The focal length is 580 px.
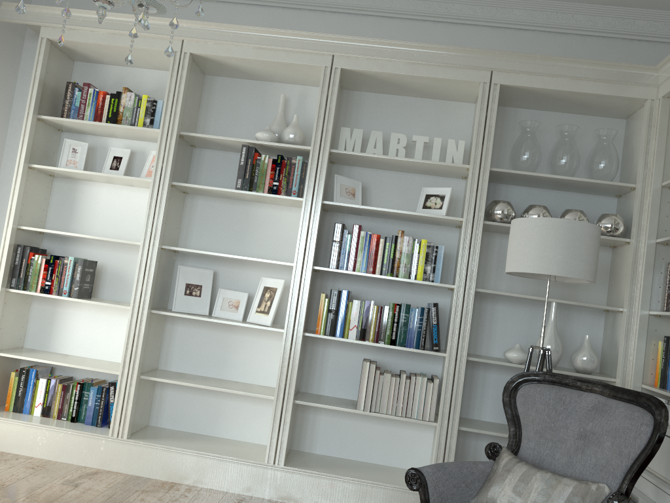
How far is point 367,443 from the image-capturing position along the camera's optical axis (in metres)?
3.75

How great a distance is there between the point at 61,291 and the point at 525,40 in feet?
11.4

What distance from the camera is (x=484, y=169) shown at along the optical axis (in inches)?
136

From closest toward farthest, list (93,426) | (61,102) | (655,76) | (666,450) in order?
(666,450) → (655,76) → (93,426) → (61,102)

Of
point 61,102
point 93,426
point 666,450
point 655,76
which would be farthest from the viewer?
point 61,102

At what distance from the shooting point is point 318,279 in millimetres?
3873

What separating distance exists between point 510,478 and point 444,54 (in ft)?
7.91

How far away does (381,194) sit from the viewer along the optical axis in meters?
3.89

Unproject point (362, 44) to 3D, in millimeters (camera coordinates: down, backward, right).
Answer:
(-1269, -3568, 171)

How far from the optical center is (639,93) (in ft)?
11.2

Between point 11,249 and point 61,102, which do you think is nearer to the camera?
point 11,249

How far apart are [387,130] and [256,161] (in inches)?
36.5

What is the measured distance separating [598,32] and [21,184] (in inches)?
153

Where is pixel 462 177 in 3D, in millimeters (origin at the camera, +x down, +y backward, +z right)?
(-484, -3785, 834)

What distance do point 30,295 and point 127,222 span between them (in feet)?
2.74

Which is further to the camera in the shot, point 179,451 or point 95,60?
point 95,60

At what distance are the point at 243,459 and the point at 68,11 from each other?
8.48ft

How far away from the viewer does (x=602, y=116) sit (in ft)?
12.5

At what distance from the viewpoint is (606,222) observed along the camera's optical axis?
3.41m

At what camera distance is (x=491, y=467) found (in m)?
2.56

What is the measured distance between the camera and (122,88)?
411 centimetres

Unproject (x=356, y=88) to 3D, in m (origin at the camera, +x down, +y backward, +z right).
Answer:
(-1.10, -3.92, 0.14)
